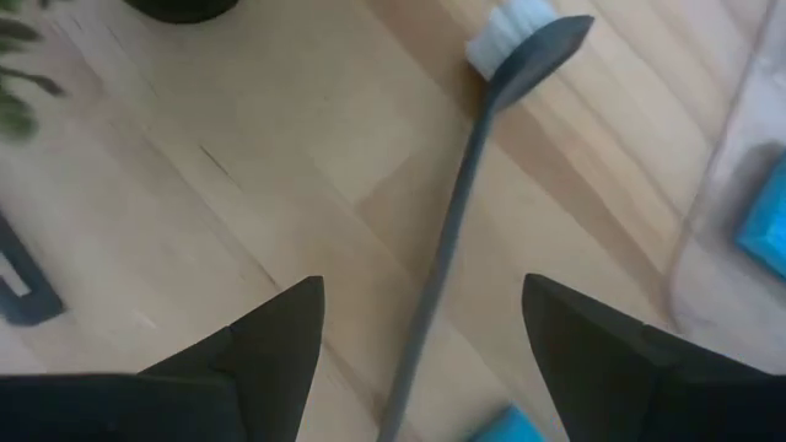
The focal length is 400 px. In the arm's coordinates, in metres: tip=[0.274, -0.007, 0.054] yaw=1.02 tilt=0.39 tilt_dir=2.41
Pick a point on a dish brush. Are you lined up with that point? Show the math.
Dish brush: at (451, 232)
Going straight down, the gripper lands at: (402, 269)
Error right in the picture ≈ 0.022 m
Error up in the picture ≈ 0.017 m
Picture right, in the arm's axes = (cos(yaw), sin(yaw)) = (cos(1.02), sin(1.02)) = (0.523, 0.852)
Picture up, in the arm's axes = (-sin(yaw), cos(yaw)) = (-0.852, 0.523)
Move = error right · picture right + error up · picture up = 0.022 · (0.523, 0.852) + 0.017 · (-0.852, 0.523) = (-0.003, 0.028) m
Target = tip + move = (0.274, -0.007) + (-0.003, 0.028) = (0.271, 0.021) m
Length of the move = √((-0.003)² + 0.028²) = 0.028 m
Lined up (within 0.02 m)? 0.028 ≥ 0.02, so no
